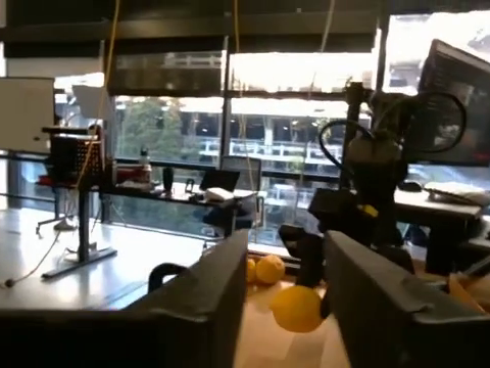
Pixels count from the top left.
State whether the monitor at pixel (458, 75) lies to the right or left of the yellow lemon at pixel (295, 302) as seen in the image.
Right
If the robot picked up the monitor and carried it to the yellow lemon, would that object end up farther from the camera or closer to it than where it started?
Closer
When the monitor is moved to the yellow lemon, is the motion up or down in the image?
Down
Is the yellow lemon wider than what fits between fingers that open to 11 cm? (Y/N)
N
